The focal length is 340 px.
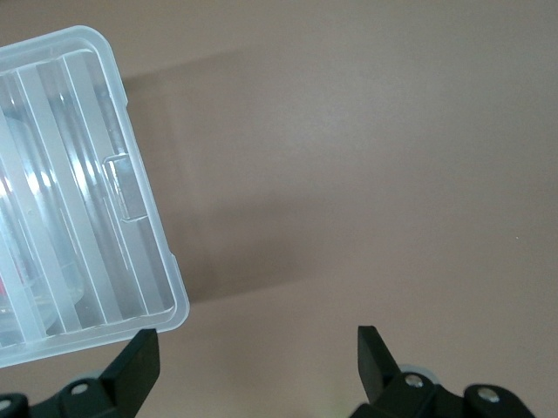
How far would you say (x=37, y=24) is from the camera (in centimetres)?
56.9

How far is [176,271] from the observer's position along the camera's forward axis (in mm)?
443

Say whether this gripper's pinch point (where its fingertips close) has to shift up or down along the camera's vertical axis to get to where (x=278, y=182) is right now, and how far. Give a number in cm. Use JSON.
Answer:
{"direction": "up", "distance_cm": 10.9}

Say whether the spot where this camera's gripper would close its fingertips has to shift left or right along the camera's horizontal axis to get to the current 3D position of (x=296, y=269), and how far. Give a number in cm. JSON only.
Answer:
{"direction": "right", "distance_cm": 3.8}

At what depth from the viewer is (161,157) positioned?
596mm

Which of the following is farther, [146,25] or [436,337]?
[436,337]

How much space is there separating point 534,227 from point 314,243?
390 mm

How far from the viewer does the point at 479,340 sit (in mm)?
627

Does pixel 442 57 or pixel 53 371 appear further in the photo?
pixel 53 371

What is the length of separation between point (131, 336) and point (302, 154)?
0.383 m

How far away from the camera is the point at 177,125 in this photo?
1.924ft

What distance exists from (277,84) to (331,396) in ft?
1.946

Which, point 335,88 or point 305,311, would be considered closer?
point 335,88

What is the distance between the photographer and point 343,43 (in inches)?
21.85

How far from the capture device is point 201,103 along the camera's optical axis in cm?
57.9

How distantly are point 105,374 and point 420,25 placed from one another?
24.83 inches

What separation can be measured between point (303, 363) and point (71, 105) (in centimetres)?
59.3

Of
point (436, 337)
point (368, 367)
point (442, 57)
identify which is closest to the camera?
point (368, 367)

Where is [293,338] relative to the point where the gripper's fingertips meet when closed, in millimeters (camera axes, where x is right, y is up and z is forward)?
(34, -183, 475)

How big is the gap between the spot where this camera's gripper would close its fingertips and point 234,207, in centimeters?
45.2

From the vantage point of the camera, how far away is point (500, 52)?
1.798 feet

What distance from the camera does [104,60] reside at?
15.04 inches

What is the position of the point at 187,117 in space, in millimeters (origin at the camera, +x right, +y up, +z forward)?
(-163, 162, 584)

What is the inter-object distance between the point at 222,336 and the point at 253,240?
19.8 cm

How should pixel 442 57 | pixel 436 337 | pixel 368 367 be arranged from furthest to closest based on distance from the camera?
pixel 436 337
pixel 442 57
pixel 368 367

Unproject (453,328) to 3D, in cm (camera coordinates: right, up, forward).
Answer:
(32.2, -22.1, 62.5)

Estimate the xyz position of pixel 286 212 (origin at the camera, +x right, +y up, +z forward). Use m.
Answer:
(0.009, -0.003, 0.602)
